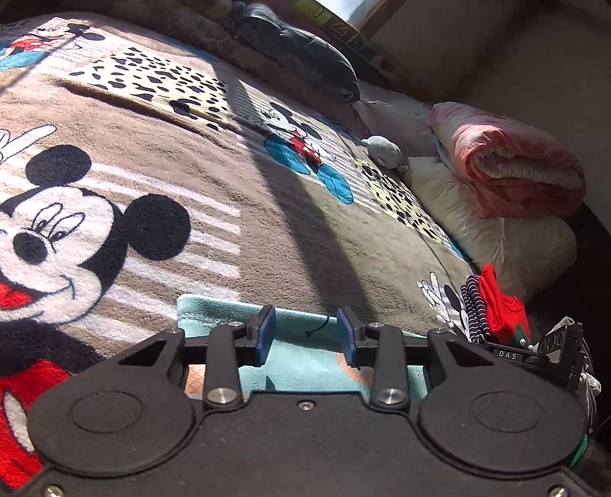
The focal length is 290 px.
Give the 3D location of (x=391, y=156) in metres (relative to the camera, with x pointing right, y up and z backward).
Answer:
(0.272, 0.288, -0.862)

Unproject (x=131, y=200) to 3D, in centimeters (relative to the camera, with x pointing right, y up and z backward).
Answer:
(-13.3, 3.5, -18.4)

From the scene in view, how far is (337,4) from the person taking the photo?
1.06 m

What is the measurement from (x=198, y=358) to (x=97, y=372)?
3.8 cm

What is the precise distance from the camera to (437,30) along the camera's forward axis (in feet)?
3.81

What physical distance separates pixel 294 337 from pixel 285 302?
3.4 cm

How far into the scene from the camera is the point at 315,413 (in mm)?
56

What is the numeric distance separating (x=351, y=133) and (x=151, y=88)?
2.472 feet

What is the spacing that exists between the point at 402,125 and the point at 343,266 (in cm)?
92.2

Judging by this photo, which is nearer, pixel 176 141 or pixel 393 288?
pixel 176 141

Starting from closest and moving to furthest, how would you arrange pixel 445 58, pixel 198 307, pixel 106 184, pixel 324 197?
1. pixel 198 307
2. pixel 106 184
3. pixel 324 197
4. pixel 445 58

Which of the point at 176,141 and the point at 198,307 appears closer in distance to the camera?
the point at 198,307

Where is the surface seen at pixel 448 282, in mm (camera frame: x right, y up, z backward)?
(277, -71, -507)

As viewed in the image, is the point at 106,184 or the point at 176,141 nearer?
the point at 106,184

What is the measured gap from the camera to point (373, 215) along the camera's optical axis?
1.603ft

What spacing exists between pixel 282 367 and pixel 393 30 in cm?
165.1

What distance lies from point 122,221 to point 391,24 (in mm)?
1615

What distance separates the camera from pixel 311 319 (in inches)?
7.86

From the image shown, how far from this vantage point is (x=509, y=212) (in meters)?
0.69

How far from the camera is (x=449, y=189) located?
816 mm

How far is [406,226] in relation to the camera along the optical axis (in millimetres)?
581

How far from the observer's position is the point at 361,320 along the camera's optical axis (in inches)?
10.48

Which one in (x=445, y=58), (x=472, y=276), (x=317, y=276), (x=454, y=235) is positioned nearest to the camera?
(x=317, y=276)
